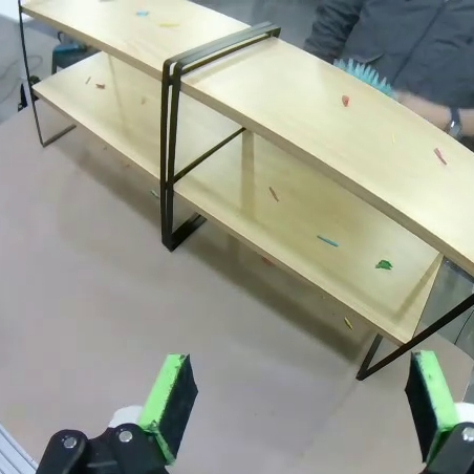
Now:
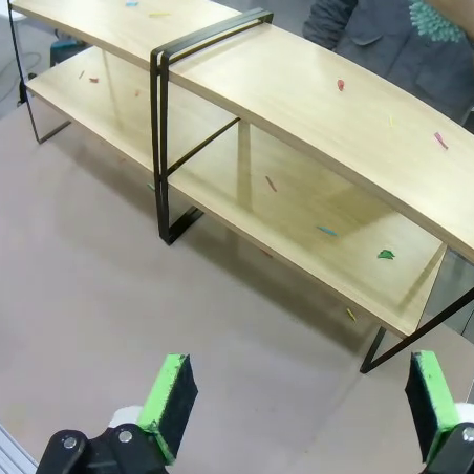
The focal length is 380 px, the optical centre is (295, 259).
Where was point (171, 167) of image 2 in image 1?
[177, 174]
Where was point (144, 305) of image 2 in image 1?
[145, 309]
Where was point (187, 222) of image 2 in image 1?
[189, 229]
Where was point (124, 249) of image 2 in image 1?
[126, 253]
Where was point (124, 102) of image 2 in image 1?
[130, 109]
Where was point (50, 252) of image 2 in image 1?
[53, 254]
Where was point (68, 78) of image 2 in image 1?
[75, 83]
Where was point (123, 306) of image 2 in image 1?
[125, 310]
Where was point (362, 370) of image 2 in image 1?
[358, 377]
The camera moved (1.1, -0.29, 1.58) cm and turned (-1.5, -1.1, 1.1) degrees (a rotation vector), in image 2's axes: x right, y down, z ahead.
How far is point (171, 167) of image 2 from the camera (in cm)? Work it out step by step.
Same point in image 1: (177, 174)
Lens distortion: too large to triangulate
Estimated depth ≈ 51.0 cm
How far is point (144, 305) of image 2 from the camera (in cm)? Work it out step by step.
Same point in image 1: (145, 309)
Lens distortion: too large to triangulate
Estimated depth ≈ 56.8 cm
